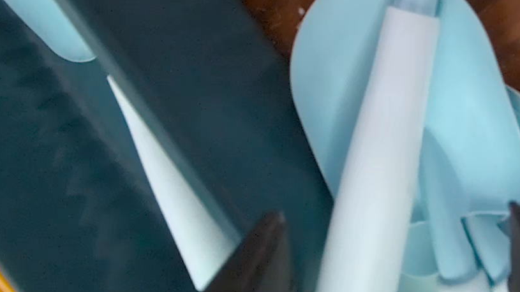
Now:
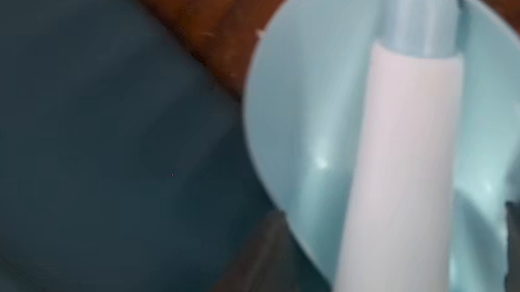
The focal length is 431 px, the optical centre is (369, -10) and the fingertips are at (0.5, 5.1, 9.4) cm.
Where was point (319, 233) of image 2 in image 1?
[331, 150]
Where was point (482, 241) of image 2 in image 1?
[443, 163]
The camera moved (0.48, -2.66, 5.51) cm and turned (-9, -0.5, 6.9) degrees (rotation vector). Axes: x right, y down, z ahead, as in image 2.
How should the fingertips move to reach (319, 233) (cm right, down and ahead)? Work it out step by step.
Match in image 1: (331, 150)
Lens distortion: small
With the camera's turn undone = (331, 150) rotated by (9, 0.5, -6.9) degrees = (351, 80)
Disparity in y = 80 - 233 = -153 px
Pixels from centre = 80 - (-10) = 90 px
Depth = (focal length * move down - pixels from centre * move ahead) / disparity = (431 * (-2.66) - 90 * 5.51) / (-153) = (-1146.46 - 495.9) / (-153) = -1642.36 / (-153) = 10.7 cm
Right of the camera ≈ -1.2 cm
Down from the camera ≈ 5.6 cm
From the fingertips = (right, down, depth) - fingertips = (-1.2, 5.6, 10.7) - (0.5, 5.1, 9.4) = (-1.7, 0.5, 1.3) cm
Between the fingers? maybe
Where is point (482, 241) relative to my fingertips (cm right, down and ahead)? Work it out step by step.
Match in image 1: (443, 163)
Lens distortion: small
With the camera's turn undone = (443, 163) rotated by (9, 0.5, -6.9) degrees = (459, 79)
Disparity in y = 79 - 241 = -162 px
Pixels from centre = 79 - (-10) = 89 px
Depth = (focal length * move down - pixels from centre * move ahead) / disparity = (431 * (-2.66) - 89 * 5.51) / (-162) = (-1146.46 - 490.39) / (-162) = -1636.85 / (-162) = 10.1 cm
Right of the camera ≈ 2.7 cm
Down from the camera ≈ 5.5 cm
From the fingertips = (right, down, depth) - fingertips = (2.7, 5.5, 10.1) - (0.5, 5.1, 9.4) = (2.2, 0.4, 0.7) cm
Between the fingers? maybe
